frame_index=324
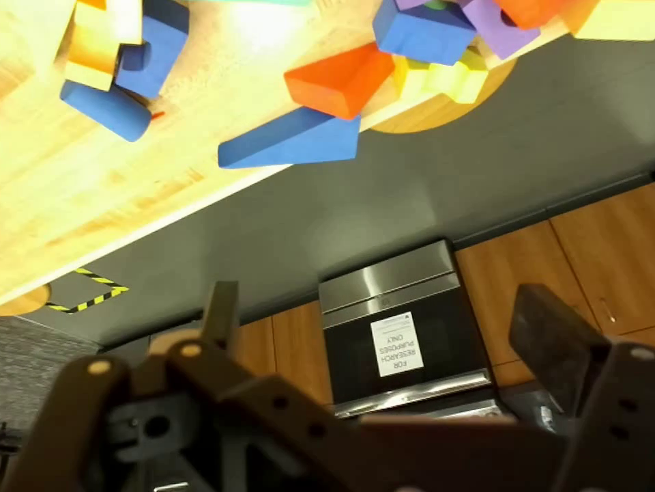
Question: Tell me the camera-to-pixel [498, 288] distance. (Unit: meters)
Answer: about 2.27 m

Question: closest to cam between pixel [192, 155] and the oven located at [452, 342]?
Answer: pixel [192, 155]

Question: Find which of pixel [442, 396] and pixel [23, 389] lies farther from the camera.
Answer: pixel [23, 389]

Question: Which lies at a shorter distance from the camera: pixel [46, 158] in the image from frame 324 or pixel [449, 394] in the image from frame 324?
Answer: pixel [46, 158] in the image from frame 324

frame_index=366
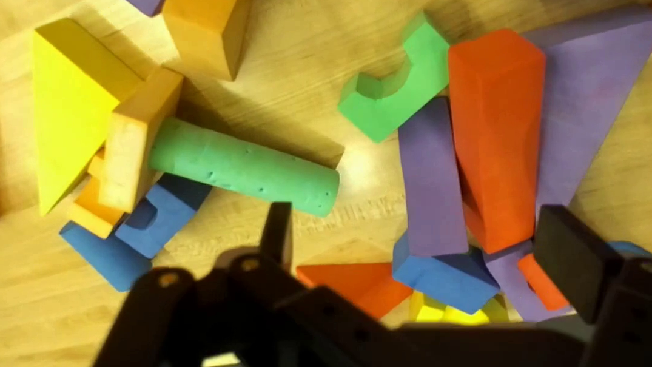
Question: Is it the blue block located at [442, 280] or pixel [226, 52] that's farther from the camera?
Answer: the blue block located at [442, 280]

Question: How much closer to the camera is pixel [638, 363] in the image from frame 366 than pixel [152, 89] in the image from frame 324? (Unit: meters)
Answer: 0.35 m

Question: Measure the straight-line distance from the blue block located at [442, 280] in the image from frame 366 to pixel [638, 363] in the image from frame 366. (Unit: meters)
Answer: about 0.27 m

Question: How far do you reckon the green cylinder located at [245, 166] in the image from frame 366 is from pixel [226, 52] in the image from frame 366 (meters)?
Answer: about 0.08 m

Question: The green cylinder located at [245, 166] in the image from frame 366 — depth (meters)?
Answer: about 0.31 m

